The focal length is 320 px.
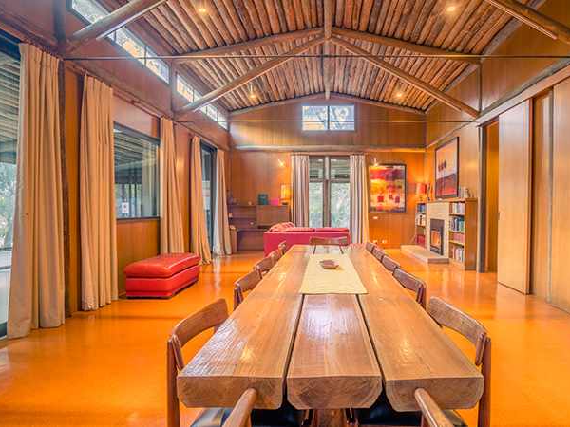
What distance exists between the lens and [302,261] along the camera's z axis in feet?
9.25

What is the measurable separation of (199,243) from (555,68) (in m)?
6.60

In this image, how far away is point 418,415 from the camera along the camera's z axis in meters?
1.29

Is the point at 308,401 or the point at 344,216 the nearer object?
the point at 308,401

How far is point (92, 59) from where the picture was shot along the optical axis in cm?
357

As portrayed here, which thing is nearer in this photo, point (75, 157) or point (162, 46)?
point (75, 157)

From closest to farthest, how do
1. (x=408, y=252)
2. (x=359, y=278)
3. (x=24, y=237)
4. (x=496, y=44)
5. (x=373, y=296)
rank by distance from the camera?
(x=373, y=296) < (x=359, y=278) < (x=24, y=237) < (x=496, y=44) < (x=408, y=252)

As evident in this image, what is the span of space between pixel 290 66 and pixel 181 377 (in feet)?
25.8

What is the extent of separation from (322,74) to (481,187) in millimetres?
4747

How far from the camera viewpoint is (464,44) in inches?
228

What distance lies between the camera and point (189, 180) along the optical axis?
697cm

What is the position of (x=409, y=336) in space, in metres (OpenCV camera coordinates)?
(0.46, 0.46, 1.18)

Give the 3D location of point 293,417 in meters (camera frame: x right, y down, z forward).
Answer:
(0.03, 0.81, 1.27)

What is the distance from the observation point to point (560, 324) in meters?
3.35

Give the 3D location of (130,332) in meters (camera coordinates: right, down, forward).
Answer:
(-1.52, 1.18, 3.22)

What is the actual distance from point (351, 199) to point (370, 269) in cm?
744

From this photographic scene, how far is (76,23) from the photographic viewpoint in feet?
12.4

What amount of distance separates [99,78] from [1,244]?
2257 mm

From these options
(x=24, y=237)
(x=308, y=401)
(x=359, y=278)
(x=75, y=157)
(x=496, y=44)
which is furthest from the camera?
(x=496, y=44)

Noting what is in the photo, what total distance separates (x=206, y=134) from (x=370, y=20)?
14.2 ft

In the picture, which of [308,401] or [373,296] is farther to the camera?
[373,296]

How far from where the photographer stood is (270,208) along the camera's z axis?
9506 millimetres

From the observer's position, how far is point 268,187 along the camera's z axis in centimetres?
996
